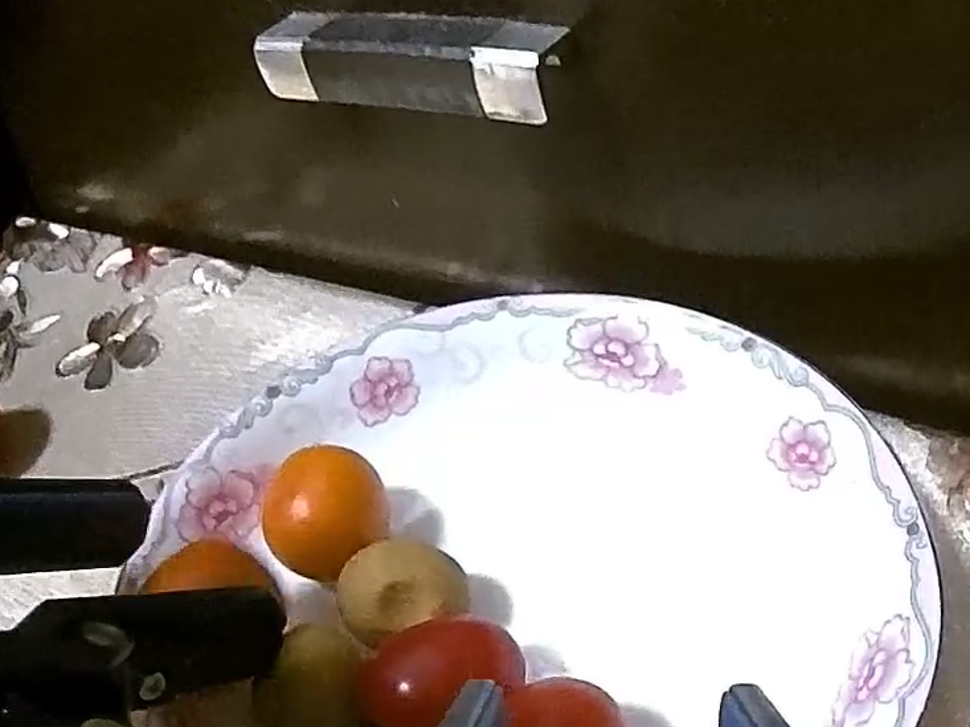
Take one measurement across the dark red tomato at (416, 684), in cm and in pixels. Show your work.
Physical span ≈ 3.4 cm
Opposite edges: (362, 717), (506, 632)
Apparent span = √((506 − 362)² + (717 − 632)²) = 167 px
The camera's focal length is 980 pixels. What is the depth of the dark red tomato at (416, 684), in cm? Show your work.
Depth = focal length × physical span ÷ apparent span = 980 × 3.4 ÷ 167 = 20.0 cm
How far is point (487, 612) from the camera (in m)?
0.23
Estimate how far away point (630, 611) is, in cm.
22.2
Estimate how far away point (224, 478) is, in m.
0.23
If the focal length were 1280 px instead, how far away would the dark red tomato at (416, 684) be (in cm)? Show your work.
Depth = focal length × physical span ÷ apparent span = 1280 × 3.4 ÷ 167 = 26.1 cm
